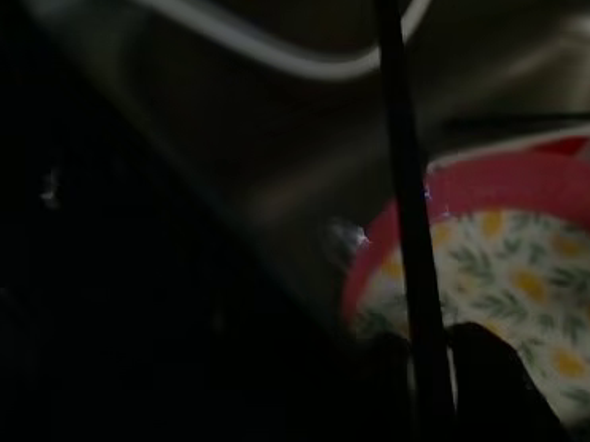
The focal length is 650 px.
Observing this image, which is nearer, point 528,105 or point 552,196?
point 552,196

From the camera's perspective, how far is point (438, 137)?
0.487 m

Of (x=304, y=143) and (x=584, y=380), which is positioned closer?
(x=584, y=380)

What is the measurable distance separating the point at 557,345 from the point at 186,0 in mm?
263

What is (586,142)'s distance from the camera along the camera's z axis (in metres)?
0.444

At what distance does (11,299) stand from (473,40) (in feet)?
1.339

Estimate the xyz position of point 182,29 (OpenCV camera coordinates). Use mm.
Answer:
(-55, -94, 332)

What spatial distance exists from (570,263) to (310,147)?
7.22 inches

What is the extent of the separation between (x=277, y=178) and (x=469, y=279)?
14.5 cm

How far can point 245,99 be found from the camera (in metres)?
0.380

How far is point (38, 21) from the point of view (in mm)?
275

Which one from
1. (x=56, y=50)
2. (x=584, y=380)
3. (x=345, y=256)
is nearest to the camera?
(x=56, y=50)

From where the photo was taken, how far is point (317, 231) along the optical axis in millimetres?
431

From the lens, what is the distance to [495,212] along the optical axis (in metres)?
0.373

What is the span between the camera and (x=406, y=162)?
0.382ft

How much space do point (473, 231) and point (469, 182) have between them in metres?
0.029

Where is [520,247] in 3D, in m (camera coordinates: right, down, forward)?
(0.131, 0.015, 0.365)

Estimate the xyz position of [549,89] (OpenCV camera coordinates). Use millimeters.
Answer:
(205, -106, 511)

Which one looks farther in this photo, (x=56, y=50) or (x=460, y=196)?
(x=460, y=196)

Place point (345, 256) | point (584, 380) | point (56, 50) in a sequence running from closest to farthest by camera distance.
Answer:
point (56, 50) → point (584, 380) → point (345, 256)

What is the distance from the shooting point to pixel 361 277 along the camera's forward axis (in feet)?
1.236

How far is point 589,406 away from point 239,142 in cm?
24.9

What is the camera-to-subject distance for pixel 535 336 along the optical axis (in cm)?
34.4
